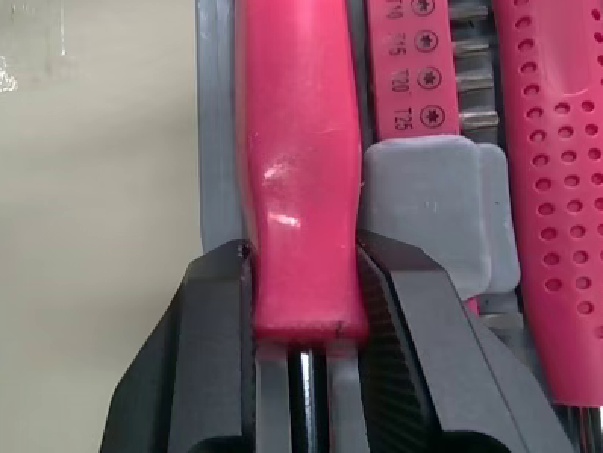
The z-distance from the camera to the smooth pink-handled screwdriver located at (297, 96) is 9 centimeters.
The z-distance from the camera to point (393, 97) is 12 centimeters.
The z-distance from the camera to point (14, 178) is 14 centimeters.
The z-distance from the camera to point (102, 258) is 13 centimeters.
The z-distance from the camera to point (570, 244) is 11 centimeters.
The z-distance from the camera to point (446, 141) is 12 centimeters.
